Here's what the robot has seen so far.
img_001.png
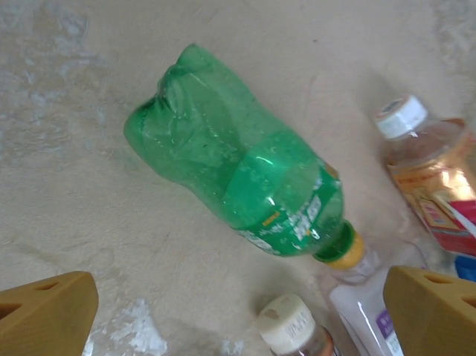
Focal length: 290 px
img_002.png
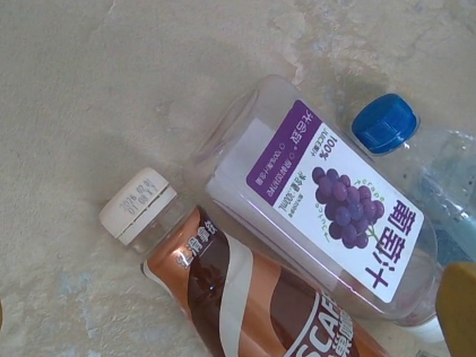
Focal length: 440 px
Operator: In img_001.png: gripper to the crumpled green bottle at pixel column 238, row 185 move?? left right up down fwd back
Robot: right 0.000m; up 0.011m; forward 0.045m
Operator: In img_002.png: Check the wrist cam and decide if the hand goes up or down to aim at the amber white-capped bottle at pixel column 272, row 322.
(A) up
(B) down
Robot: B
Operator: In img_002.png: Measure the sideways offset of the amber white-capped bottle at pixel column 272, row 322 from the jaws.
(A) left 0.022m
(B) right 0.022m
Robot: B
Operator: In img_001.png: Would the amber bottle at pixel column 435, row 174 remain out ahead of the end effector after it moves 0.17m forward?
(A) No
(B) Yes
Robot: A
